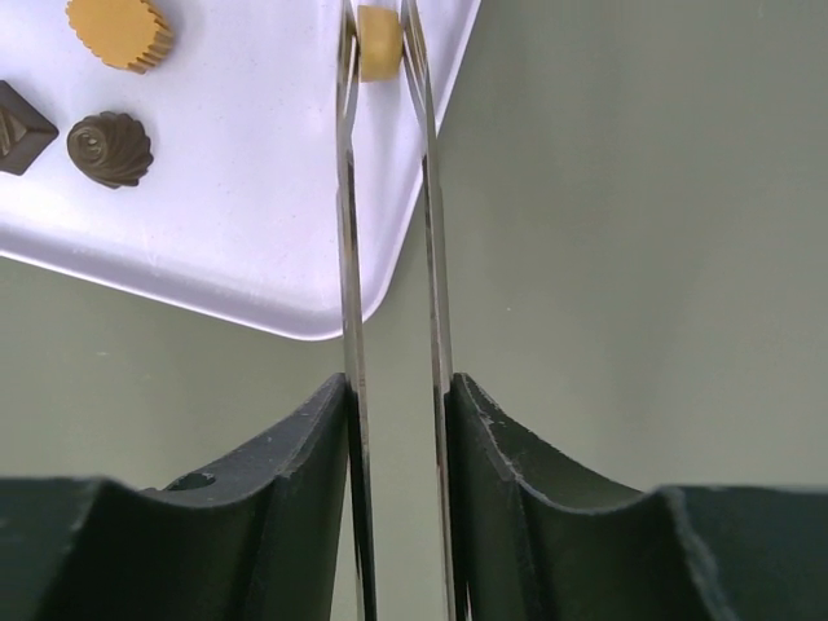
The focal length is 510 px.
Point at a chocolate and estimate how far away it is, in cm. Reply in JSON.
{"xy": [108, 145], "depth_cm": 19.3}
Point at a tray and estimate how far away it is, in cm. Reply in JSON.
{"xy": [225, 233], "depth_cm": 21.6}
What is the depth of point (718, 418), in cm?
25.8
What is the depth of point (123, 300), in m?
0.224
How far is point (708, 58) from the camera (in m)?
0.207
